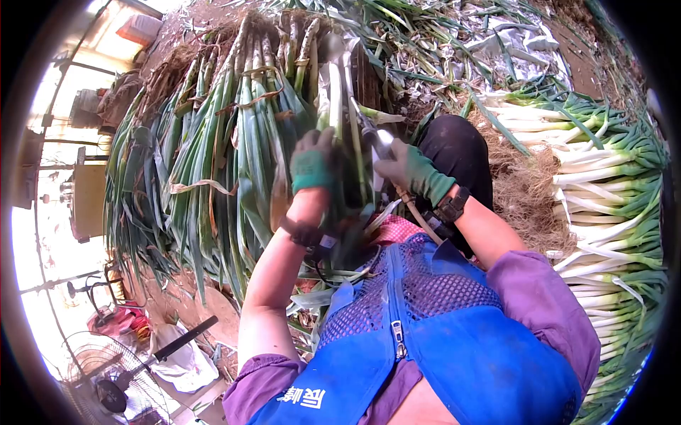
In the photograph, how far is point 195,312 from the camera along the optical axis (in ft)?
3.969

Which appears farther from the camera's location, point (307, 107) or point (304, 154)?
point (307, 107)

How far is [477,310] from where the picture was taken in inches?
7.54

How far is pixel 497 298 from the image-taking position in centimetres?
21.3

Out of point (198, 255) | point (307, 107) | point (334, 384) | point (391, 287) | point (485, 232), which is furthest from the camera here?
point (307, 107)

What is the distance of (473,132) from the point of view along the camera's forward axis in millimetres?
343

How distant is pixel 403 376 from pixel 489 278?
0.233 metres

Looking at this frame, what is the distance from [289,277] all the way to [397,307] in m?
0.190

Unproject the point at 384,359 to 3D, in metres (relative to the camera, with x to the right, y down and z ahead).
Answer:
(0.038, 0.138, 0.179)

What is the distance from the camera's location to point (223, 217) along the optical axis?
43.7 centimetres

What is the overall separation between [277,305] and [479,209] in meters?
0.370

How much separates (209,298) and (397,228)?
1216mm

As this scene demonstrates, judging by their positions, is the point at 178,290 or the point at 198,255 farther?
the point at 178,290

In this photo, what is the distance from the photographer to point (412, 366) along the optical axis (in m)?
0.166

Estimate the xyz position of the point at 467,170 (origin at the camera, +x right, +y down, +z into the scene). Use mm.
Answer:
(227, -89, 354)

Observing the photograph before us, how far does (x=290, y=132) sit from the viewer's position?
0.490 metres

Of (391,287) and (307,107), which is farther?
(307,107)

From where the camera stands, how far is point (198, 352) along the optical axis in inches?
47.78

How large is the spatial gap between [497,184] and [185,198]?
0.873 metres

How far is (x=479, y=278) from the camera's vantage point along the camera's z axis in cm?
29.3

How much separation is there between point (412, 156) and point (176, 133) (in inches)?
25.28

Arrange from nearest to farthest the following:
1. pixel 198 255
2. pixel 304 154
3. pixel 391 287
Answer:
pixel 391 287 < pixel 304 154 < pixel 198 255

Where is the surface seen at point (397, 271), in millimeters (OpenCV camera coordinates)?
(85, 86, 342)
